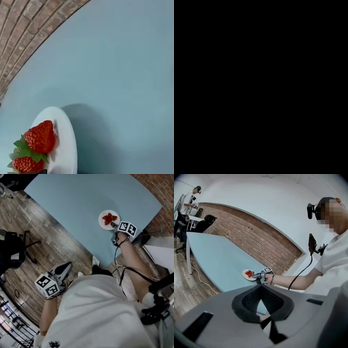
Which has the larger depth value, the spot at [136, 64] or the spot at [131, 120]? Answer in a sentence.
Of the pair the spot at [136, 64] and the spot at [131, 120], the one farther out is the spot at [136, 64].
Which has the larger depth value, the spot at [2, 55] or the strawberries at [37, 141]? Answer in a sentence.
Of the pair the spot at [2, 55] and the strawberries at [37, 141], the one farther out is the spot at [2, 55].
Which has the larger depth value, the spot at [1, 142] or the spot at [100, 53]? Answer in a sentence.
Of the pair the spot at [1, 142] and the spot at [100, 53], the one farther out is the spot at [1, 142].
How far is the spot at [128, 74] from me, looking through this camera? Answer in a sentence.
In this image, the depth of the spot at [128, 74] is roughly 121mm.
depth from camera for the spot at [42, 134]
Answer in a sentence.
The depth of the spot at [42, 134] is 103mm.
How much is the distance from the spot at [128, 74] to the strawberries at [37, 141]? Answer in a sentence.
The distance separating the spot at [128, 74] and the strawberries at [37, 141] is roughly 125mm.
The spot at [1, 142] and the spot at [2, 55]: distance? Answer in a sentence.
A string stretched from the spot at [1, 142] to the spot at [2, 55] would measure 644mm.
